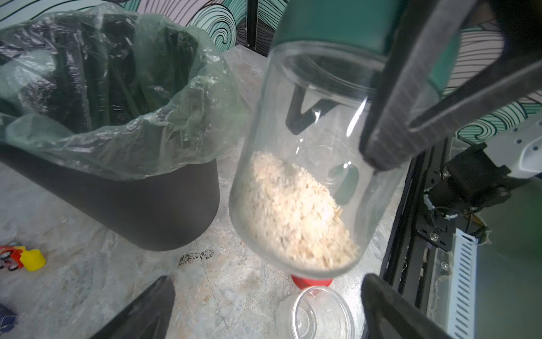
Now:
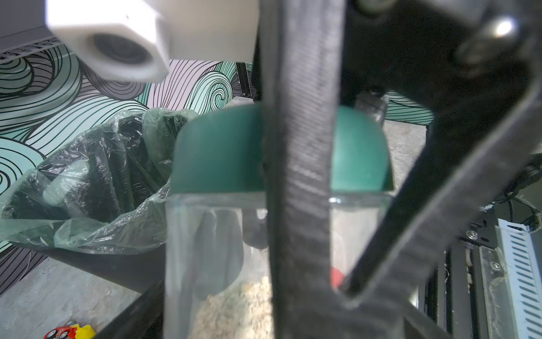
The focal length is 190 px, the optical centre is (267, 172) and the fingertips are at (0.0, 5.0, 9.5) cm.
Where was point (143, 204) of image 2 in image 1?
[136, 121]
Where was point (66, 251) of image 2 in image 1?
[22, 155]
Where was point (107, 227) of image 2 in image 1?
[85, 136]
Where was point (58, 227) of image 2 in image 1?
[10, 121]
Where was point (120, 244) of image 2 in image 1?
[99, 163]
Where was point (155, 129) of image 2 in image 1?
[152, 42]
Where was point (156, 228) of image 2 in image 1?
[145, 155]
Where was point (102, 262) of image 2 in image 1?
[69, 180]
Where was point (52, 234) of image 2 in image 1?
[4, 126]
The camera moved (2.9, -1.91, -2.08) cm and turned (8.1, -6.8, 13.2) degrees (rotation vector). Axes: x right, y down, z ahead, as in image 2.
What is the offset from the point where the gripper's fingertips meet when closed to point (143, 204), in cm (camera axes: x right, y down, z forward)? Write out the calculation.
Match in image 1: (136, 121)
Lens distortion: small, but non-square pixels can throw off triangulation
Estimated depth ~ 16.0 cm
Right of the camera ~ -10.4 cm
Down from the camera ~ 2.5 cm
Offset = (right, down, depth) - fingertips = (-10.4, 2.5, 16.0) - (0.0, 5.0, 9.5) = (-10.4, -2.5, 6.5) cm
Between the fingers? no
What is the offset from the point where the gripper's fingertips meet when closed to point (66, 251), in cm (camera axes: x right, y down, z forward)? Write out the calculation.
Match in image 1: (22, 155)
Lens distortion: small, but non-square pixels can throw off triangulation
Estimated depth ~ 15.5 cm
Right of the camera ~ -16.5 cm
Down from the camera ~ 6.0 cm
Offset = (right, down, depth) - fingertips = (-16.5, 6.0, 15.5) - (0.0, 5.0, 9.5) = (-16.5, 1.0, 6.0) cm
Between the fingers? no
